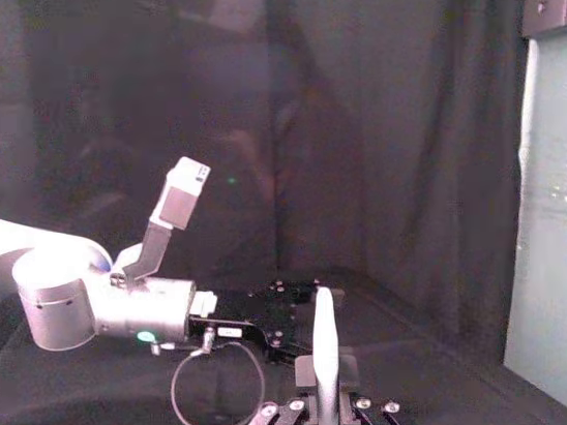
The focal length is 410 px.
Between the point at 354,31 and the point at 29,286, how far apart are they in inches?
27.48

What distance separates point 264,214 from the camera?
85.0cm

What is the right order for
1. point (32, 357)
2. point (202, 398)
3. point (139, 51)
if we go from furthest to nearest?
point (139, 51) > point (32, 357) > point (202, 398)

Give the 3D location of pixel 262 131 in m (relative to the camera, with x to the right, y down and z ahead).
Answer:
(-0.041, -0.159, 0.808)

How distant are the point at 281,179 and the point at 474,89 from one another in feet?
1.386

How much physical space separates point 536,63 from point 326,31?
1.350ft

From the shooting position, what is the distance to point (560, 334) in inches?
29.44

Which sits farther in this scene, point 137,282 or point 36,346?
point 36,346

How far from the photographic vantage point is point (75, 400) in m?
0.437

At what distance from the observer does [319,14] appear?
773mm

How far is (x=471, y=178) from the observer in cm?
82.3

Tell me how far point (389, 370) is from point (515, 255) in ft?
1.626

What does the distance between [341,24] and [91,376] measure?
2.353 ft

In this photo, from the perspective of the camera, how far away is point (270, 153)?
0.821m

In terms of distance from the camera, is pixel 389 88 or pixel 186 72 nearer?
pixel 186 72

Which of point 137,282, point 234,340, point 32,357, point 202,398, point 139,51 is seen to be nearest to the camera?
point 137,282

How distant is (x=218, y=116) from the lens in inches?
30.97

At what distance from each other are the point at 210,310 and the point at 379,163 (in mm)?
570

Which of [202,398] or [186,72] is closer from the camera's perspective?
[202,398]

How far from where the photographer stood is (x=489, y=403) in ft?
1.419

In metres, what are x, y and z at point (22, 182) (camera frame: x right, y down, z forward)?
(-0.477, -0.055, 0.756)

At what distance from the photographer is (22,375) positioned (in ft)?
1.590

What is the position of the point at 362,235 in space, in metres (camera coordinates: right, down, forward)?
(0.173, 0.050, 0.884)
